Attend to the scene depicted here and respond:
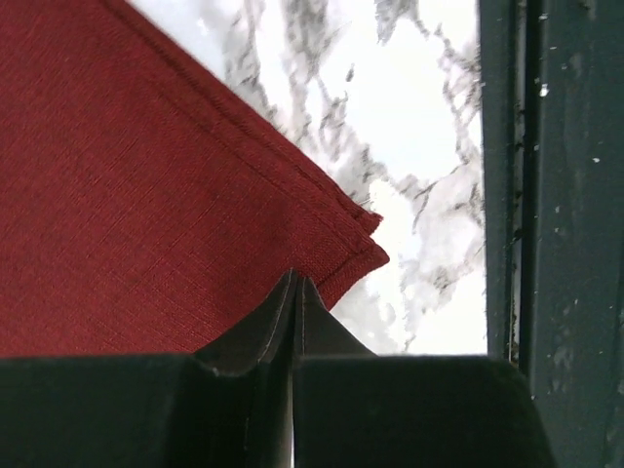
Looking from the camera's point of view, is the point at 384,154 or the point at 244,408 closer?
the point at 244,408

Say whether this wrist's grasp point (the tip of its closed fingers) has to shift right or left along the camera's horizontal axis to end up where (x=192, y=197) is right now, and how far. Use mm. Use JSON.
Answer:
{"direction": "left", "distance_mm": 38}

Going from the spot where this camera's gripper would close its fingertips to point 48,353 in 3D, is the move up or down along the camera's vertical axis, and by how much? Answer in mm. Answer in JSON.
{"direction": "down", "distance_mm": 27}

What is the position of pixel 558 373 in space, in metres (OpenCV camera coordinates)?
(0.114, 0.063, 0.176)

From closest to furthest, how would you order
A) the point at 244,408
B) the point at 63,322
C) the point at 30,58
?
the point at 244,408 < the point at 30,58 < the point at 63,322

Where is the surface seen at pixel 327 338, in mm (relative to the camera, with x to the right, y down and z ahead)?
(3, 23, 86)

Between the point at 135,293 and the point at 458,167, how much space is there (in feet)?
0.444

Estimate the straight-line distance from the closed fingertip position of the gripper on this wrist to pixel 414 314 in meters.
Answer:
0.053

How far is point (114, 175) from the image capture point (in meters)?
0.135

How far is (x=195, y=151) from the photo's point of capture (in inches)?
5.35

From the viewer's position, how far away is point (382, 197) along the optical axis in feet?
0.494

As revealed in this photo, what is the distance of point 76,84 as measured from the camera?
128 mm

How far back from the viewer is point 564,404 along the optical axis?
180mm

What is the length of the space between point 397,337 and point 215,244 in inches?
3.40

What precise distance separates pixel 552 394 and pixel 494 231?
87 millimetres

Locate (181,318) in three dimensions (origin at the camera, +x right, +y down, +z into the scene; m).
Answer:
(-0.052, 0.031, 0.150)

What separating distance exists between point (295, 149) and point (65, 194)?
0.277ft

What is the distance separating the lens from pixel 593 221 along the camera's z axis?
16.1cm

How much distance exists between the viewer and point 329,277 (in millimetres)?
152

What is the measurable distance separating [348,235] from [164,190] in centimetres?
7.0

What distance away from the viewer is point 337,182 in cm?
14.8

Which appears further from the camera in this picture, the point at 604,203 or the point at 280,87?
the point at 604,203

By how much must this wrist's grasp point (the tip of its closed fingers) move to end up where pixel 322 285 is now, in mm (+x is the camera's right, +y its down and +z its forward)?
(9, 0, 3)

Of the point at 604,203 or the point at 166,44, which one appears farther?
the point at 604,203

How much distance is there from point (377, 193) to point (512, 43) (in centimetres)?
7.5

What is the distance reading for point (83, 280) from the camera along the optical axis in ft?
0.470

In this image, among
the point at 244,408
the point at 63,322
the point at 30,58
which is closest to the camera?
the point at 244,408
